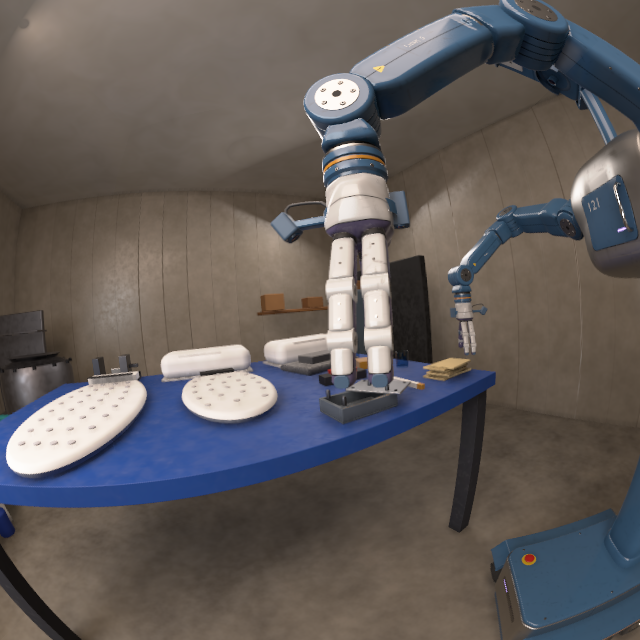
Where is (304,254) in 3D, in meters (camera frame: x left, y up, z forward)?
(0.211, 0.890, 3.727)

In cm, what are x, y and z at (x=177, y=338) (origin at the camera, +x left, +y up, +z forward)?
(165.1, -21.4, 295.3)

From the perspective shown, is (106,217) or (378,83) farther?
(106,217)

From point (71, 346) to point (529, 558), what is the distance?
3.970 meters

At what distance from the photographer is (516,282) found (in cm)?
201.1

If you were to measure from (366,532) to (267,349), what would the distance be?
1101mm

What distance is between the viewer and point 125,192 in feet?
8.435

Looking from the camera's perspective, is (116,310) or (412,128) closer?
(412,128)

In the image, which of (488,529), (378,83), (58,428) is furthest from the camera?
(488,529)

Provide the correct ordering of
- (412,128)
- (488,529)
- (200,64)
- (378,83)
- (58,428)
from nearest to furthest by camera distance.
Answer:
1. (378,83)
2. (58,428)
3. (488,529)
4. (200,64)
5. (412,128)

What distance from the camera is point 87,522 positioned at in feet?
2.851

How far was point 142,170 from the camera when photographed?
224.1 cm

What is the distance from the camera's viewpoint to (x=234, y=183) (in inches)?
119.74

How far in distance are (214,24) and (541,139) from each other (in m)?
2.543

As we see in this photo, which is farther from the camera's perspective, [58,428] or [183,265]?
[183,265]

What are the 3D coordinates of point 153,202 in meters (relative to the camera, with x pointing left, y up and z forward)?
(2.026, 1.430, 2.782)

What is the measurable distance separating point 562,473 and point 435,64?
75.19 inches

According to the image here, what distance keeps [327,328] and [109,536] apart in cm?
341.6

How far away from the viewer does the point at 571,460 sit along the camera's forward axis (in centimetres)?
107.5

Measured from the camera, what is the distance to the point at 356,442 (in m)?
0.587

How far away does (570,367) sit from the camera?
158.7cm

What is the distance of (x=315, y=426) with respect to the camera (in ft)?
2.118

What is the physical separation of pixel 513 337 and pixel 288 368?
2034 mm
